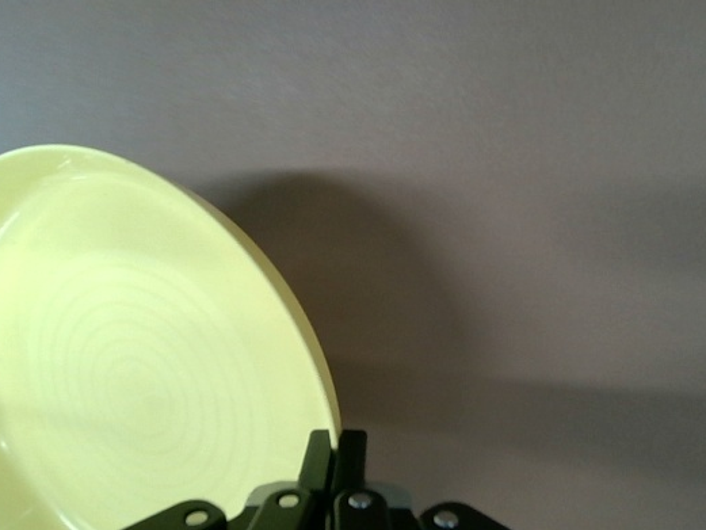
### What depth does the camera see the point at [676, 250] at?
17.8 cm

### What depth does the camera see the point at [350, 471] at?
13.3 cm

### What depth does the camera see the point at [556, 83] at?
18.0 cm

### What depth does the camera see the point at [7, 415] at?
22.1 cm

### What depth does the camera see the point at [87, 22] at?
24.2 cm

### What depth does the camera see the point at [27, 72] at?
26.1 cm

